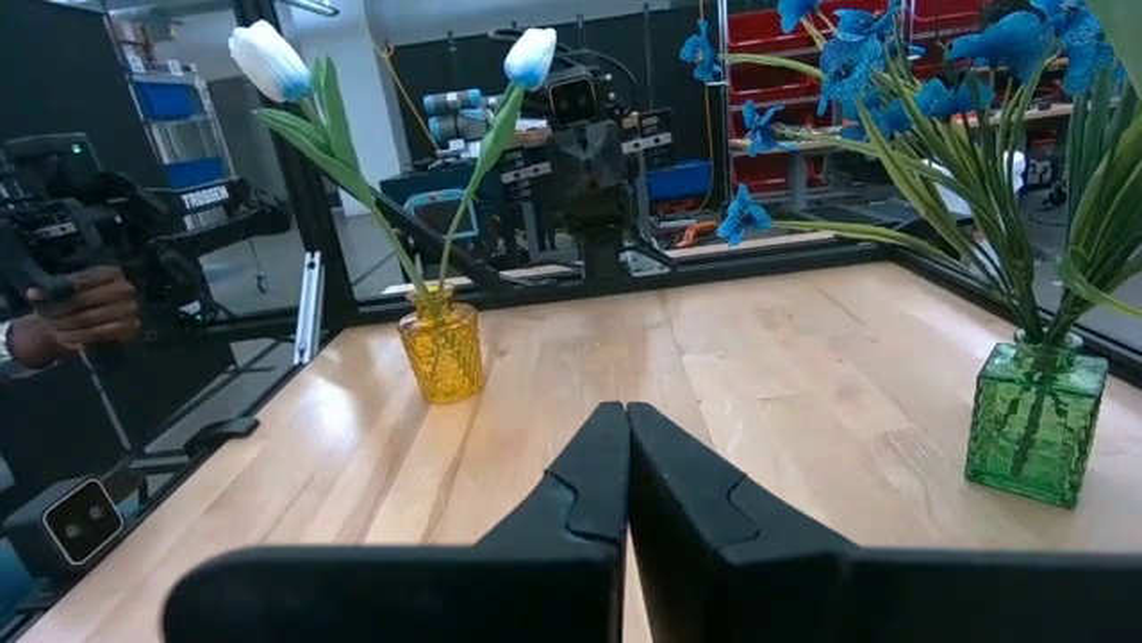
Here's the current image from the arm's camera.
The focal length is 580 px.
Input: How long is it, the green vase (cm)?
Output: From one end to the other, the green vase is roughly 8.5cm.
